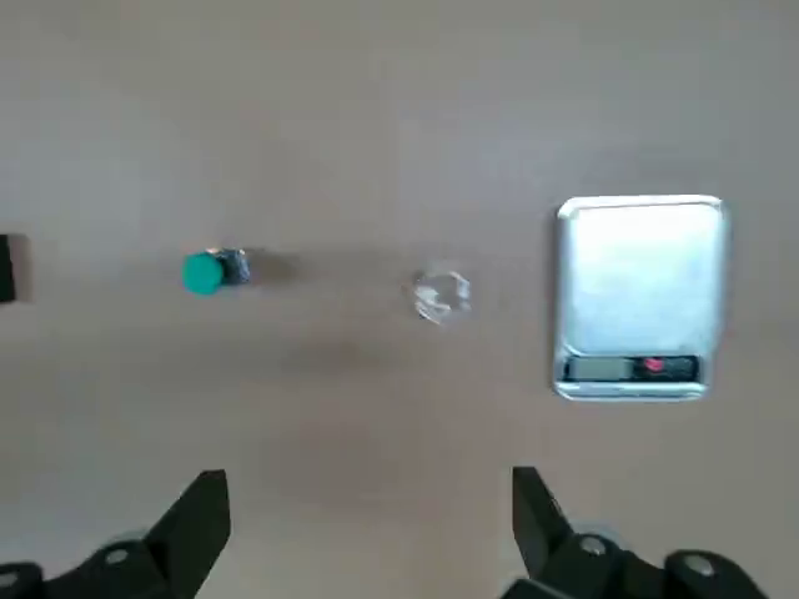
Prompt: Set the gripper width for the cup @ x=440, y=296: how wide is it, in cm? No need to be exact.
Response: 6 centimetres

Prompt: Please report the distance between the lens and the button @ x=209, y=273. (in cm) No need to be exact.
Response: 44 centimetres

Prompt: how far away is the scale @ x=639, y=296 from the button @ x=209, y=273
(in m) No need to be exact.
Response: 0.40 metres

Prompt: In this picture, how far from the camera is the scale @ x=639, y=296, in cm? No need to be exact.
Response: 46 centimetres

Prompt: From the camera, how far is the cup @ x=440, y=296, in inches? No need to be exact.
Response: 20 inches

